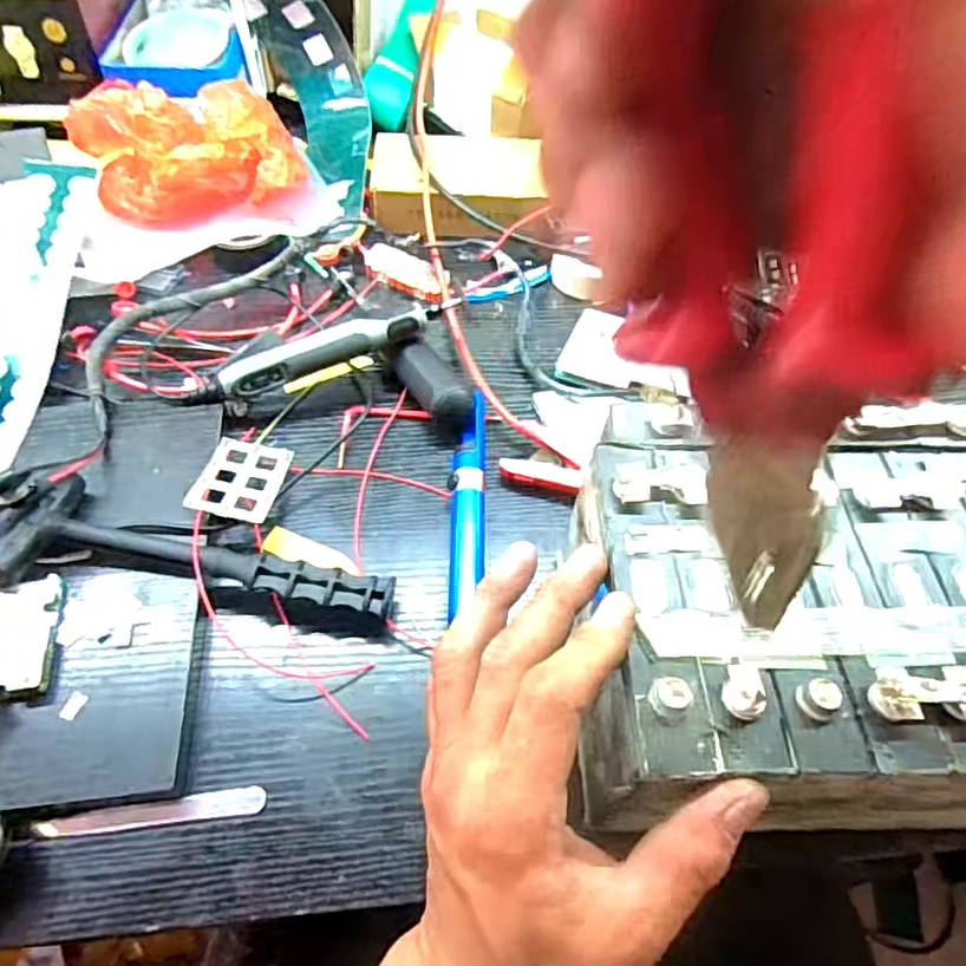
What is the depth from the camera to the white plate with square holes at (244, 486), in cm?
41.0
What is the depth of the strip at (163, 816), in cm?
32.3
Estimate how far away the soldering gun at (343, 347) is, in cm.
45.2
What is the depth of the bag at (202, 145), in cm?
53.2
